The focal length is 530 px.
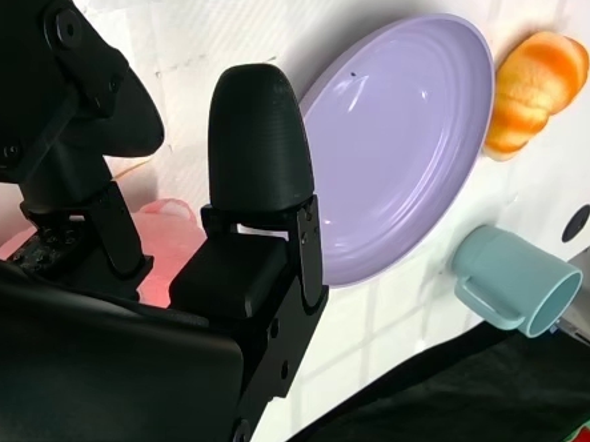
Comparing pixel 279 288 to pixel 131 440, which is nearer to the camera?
pixel 131 440

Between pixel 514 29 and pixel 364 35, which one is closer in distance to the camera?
pixel 364 35

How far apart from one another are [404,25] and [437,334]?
414 mm

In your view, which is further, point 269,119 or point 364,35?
point 364,35

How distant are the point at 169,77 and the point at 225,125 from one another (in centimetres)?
13.1

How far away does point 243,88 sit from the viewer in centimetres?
12.2

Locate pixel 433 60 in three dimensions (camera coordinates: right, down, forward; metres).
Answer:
(0.091, -0.106, 0.355)

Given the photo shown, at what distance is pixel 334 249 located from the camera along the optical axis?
0.389 m

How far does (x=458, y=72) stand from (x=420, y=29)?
0.069 meters

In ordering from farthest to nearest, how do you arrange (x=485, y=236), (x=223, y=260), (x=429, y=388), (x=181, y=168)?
(x=429, y=388)
(x=485, y=236)
(x=181, y=168)
(x=223, y=260)

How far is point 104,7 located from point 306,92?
127 mm

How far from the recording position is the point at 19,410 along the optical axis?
56 mm

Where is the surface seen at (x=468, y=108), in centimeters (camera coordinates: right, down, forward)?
(12.7, -8.3, 39.8)

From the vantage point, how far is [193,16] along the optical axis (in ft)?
0.771

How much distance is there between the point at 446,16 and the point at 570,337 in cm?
102.4

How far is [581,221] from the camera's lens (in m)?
0.726

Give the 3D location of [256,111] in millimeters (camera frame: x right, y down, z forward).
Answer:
(-9, -25, 122)

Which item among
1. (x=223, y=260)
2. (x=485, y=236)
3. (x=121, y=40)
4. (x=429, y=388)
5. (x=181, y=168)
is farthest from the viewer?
(x=429, y=388)

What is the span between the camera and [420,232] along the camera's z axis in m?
0.431

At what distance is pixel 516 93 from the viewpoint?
406 millimetres

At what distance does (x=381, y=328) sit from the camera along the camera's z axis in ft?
1.698

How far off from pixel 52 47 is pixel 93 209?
0.151 feet

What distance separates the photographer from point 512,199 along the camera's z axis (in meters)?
0.553
